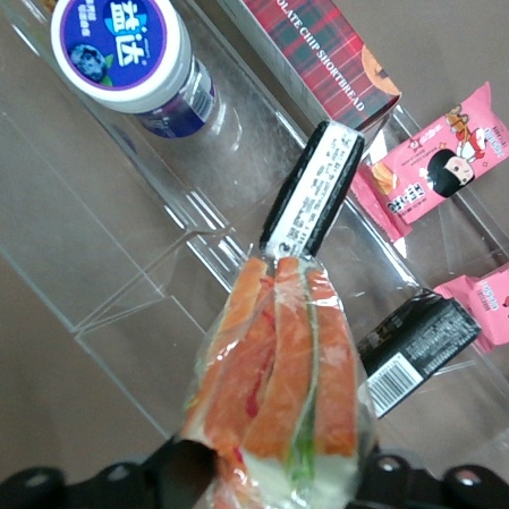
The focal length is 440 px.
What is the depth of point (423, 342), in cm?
22.3
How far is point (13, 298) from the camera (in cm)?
35.5
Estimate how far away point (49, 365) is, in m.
0.359
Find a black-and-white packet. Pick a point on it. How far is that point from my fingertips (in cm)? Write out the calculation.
Where the fingertips would meet: pixel (284, 422), depth: about 15.5 cm
Black-and-white packet: pixel (310, 191), depth: about 21.6 cm
Ahead = object depth - fingertip depth = 21.6 - 15.5 = 6.1 cm
Right of the fingertips: about 0.9 cm
Down from the fingertips: about -9.4 cm
Straight-line distance = sqrt(ahead^2 + right^2 + down^2) = sqrt(6.1^2 + 0.9^2 + (-9.4)^2) = 11.2 cm
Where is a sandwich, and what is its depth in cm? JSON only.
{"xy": [280, 392], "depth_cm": 13.5}
